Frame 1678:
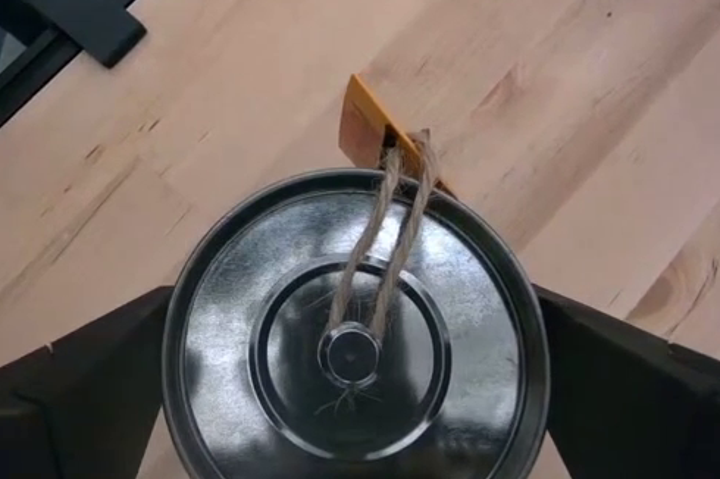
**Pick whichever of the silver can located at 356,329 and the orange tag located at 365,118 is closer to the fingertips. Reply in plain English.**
Looking at the silver can located at 356,329 and the orange tag located at 365,118, the one closer to the robot's fingers is the silver can.

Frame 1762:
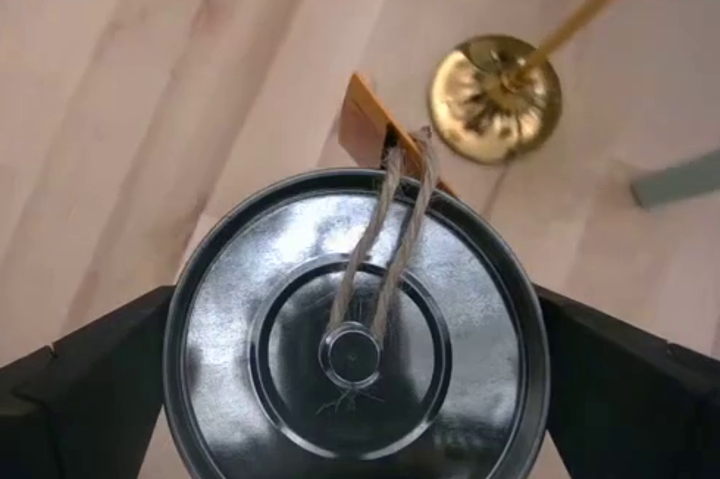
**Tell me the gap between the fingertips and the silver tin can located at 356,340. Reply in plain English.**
The gap from the gripper tips to the silver tin can located at 356,340 is around 18 mm.

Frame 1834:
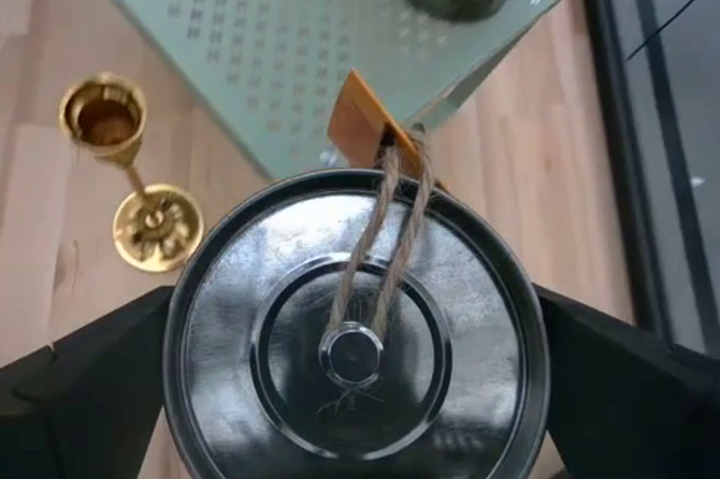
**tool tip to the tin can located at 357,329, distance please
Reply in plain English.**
The straight-line distance between the gripper tips and the tin can located at 357,329 is 16 mm.

